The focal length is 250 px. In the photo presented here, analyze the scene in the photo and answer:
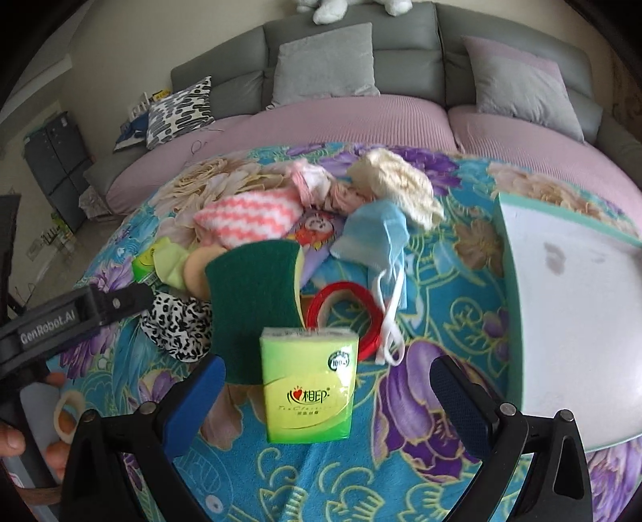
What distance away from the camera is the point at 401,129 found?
41.2cm

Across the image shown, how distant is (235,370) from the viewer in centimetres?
14.0

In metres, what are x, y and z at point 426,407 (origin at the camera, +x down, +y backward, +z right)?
(0.078, -0.133, 0.064)

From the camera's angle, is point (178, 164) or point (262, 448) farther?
point (178, 164)

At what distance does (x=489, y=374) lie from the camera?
0.133 meters

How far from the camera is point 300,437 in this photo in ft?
0.377

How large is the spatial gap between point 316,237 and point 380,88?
2.714 ft

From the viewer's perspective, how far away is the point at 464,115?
52.0 cm

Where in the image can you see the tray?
(570, 305)

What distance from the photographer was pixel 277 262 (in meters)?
0.164

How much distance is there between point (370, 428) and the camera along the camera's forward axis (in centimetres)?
13.2

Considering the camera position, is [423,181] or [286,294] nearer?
[286,294]

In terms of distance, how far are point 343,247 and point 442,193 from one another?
6.13 inches

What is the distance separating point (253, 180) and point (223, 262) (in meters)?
0.227

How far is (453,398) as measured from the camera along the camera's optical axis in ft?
0.266

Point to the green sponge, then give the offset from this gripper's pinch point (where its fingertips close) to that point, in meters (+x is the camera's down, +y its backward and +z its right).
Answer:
(253,297), offset (-0.027, -0.027, -0.048)

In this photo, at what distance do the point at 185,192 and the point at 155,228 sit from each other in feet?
0.310

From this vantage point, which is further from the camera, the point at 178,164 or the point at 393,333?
the point at 178,164

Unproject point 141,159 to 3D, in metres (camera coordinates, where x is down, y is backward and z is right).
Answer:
(-0.619, -0.857, -0.912)
